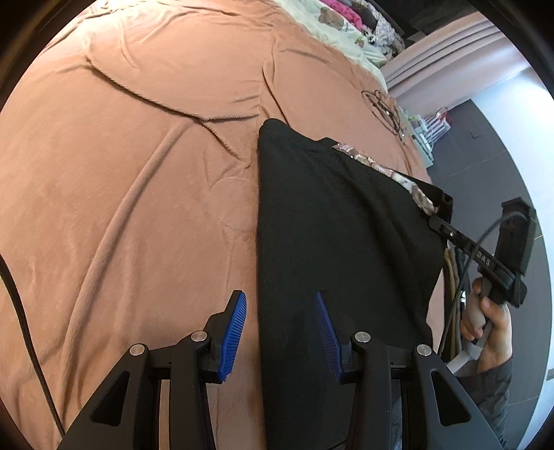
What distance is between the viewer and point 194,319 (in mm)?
136

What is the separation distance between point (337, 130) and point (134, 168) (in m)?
0.331

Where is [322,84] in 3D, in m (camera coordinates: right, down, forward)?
(0.106, -0.364, 0.401)

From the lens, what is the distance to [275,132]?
212 mm

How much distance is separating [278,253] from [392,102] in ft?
3.263

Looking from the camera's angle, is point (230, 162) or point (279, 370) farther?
point (230, 162)

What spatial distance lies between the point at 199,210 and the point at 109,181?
0.082 metres

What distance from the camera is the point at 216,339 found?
73 millimetres

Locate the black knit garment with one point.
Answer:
[332,221]

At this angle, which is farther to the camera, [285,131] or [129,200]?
[285,131]

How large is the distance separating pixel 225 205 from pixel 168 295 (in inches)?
3.43

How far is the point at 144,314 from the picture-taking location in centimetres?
11.7

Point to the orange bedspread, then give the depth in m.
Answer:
[138, 172], 0.139 m

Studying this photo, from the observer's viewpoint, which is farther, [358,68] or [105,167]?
[358,68]

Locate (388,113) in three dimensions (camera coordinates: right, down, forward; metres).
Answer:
(0.417, -0.472, 0.624)

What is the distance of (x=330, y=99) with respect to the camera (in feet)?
1.254

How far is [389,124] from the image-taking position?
1.935 feet

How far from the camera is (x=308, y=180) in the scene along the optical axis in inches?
8.16

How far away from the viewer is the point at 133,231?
127 mm
